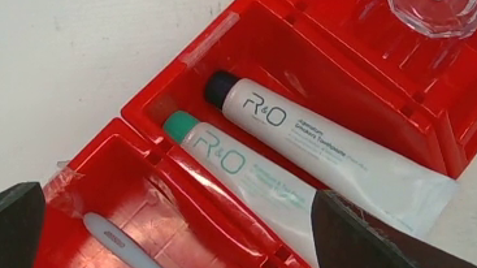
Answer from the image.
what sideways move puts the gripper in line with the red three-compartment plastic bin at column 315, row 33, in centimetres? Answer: 7.7 cm to the right.
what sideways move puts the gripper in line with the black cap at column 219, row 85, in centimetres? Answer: 2.1 cm to the right.
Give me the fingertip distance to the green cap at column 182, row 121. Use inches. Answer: Around 7.8 in to the green cap at column 182, row 121.
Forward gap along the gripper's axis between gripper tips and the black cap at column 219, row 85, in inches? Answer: Approx. 6.6 in.
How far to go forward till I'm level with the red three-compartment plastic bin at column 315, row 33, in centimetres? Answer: It's 16.5 cm.
